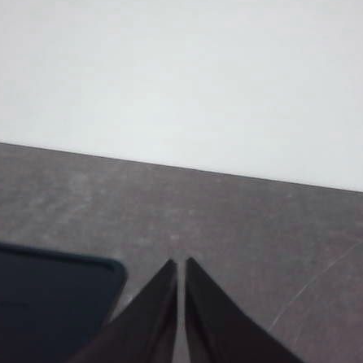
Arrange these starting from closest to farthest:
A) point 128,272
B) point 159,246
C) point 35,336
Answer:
point 35,336
point 128,272
point 159,246

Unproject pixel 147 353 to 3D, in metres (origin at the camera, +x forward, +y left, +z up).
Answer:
(0.072, 0.007, -0.034)

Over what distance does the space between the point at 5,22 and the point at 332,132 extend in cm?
63.5

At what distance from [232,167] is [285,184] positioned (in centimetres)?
10.7

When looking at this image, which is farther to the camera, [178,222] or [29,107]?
[29,107]

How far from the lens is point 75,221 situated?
512mm

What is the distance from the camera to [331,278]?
45.2cm

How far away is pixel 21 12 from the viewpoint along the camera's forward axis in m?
0.666

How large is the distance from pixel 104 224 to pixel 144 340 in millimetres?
450

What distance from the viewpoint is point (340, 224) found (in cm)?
58.5

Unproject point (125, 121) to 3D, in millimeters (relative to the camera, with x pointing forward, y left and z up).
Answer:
(719, 109, 117)

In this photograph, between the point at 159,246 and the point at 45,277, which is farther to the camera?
the point at 159,246

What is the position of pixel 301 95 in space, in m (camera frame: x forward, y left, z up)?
(0.664, -0.216, 0.155)

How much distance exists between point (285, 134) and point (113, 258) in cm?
41.6

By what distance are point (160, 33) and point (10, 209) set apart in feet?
1.272

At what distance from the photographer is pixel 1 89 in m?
0.723

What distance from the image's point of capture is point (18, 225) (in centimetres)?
48.5

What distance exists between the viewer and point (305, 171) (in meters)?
0.714

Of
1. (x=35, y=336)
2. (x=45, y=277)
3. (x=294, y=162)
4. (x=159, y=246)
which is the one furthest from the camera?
(x=294, y=162)

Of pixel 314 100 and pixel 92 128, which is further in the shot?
pixel 92 128

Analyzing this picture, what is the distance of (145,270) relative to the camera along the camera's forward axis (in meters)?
0.427

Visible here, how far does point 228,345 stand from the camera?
73 millimetres

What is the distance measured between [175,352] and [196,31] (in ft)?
1.715
